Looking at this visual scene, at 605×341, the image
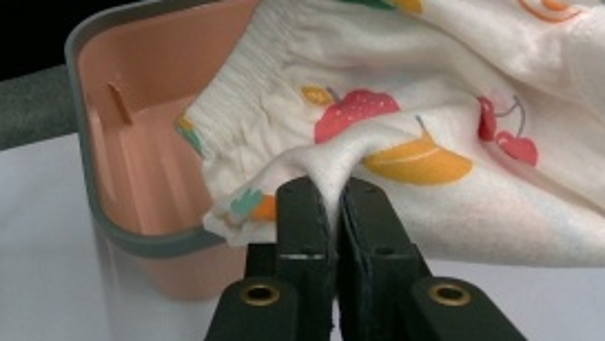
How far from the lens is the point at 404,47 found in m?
0.131

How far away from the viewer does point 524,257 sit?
10.0 cm

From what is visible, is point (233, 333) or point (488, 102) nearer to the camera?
point (233, 333)

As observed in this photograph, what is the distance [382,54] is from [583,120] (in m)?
0.051

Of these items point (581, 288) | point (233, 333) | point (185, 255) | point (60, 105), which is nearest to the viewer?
point (233, 333)

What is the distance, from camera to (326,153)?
10.1 centimetres

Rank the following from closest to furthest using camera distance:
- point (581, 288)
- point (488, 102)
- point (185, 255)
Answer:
point (488, 102), point (185, 255), point (581, 288)

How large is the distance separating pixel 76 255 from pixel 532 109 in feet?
0.941

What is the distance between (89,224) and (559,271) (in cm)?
30.5

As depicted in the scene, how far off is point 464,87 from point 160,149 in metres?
0.279

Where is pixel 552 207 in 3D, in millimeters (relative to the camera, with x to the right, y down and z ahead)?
(52, 8, 101)

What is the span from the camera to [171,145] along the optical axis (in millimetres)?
364

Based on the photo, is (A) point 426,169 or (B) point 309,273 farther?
(A) point 426,169

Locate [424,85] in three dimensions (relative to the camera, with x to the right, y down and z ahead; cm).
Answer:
(3.2, -2.2, 12.8)

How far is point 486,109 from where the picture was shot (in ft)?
0.399

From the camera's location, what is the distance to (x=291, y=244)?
80 mm

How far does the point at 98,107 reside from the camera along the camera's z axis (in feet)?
1.084

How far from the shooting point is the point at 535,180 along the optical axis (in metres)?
0.105

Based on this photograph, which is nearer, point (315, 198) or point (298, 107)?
point (315, 198)

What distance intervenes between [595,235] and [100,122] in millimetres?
306

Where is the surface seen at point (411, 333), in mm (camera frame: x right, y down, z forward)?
(15, 23, 67)

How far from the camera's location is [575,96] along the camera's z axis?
0.353 feet
